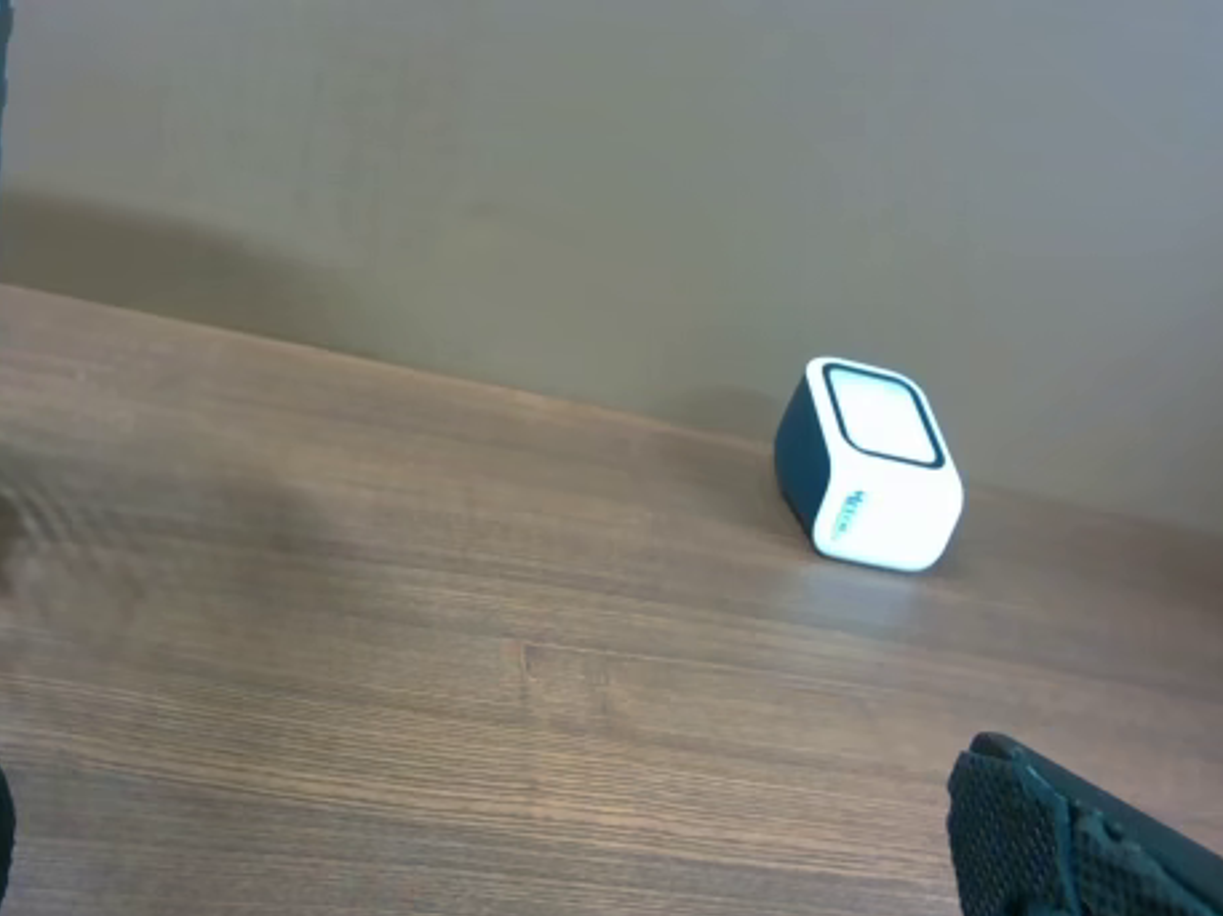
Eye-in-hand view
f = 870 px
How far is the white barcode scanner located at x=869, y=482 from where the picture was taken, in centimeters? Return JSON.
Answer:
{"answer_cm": 50.7}
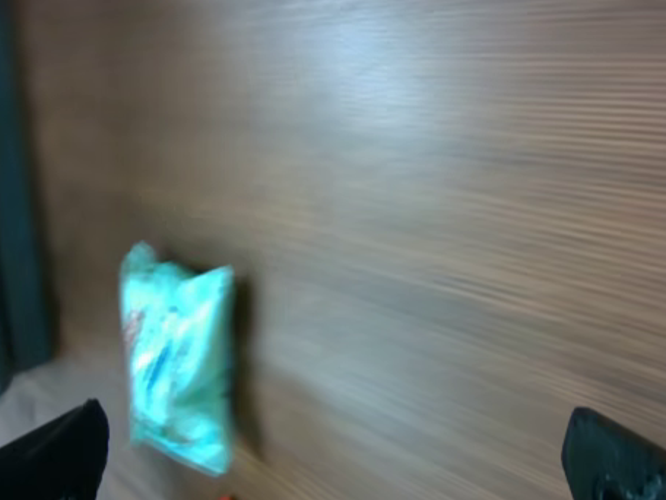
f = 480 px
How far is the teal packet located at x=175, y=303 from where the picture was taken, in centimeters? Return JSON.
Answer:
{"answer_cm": 25.2}
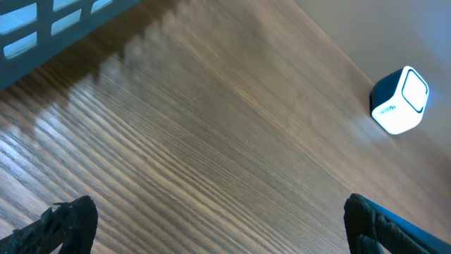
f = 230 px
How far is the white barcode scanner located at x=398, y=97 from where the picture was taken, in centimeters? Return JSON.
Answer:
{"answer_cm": 45.6}
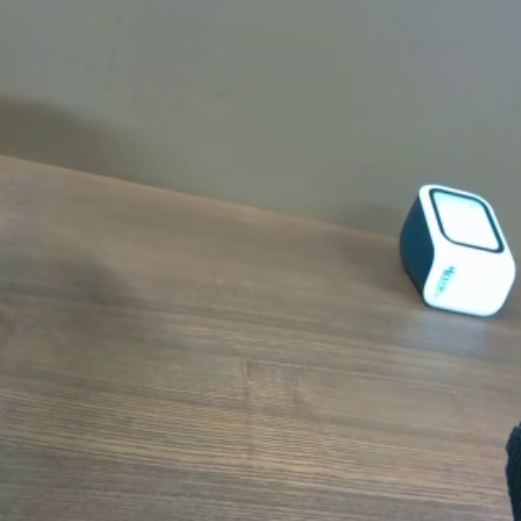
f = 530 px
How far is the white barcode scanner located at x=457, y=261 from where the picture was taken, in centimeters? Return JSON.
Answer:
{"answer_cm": 50.7}
